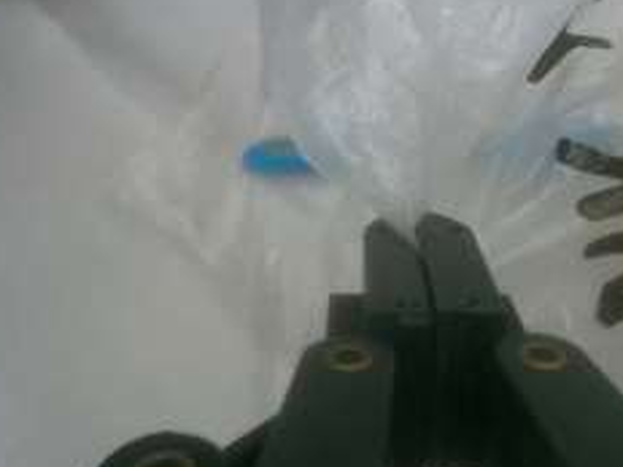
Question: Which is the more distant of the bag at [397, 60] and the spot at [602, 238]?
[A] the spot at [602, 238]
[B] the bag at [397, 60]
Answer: A

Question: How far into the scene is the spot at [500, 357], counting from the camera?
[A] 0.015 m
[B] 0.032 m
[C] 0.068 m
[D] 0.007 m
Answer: C

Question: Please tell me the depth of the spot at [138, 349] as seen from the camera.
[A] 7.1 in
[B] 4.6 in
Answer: A

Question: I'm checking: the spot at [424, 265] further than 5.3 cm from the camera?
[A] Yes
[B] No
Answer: A

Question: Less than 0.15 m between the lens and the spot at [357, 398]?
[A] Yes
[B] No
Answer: A

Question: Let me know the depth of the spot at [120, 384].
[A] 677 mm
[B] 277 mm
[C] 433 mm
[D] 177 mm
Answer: D

